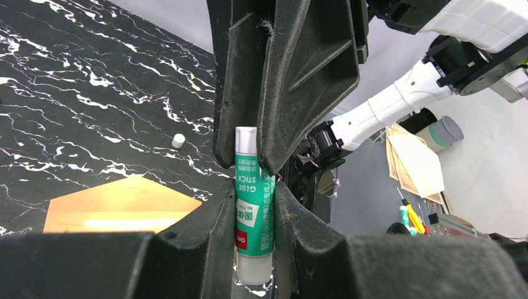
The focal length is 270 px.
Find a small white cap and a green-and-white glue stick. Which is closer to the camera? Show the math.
Small white cap: pixel (179, 139), depth ≈ 50.5 cm
Green-and-white glue stick: pixel (253, 182), depth ≈ 11.9 cm
Comparison: 11.9 < 50.5
Closer to the camera: green-and-white glue stick
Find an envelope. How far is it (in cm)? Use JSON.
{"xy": [131, 205], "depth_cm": 42.1}
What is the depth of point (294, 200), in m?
0.111
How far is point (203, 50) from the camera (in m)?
0.697
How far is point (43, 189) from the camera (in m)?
0.379
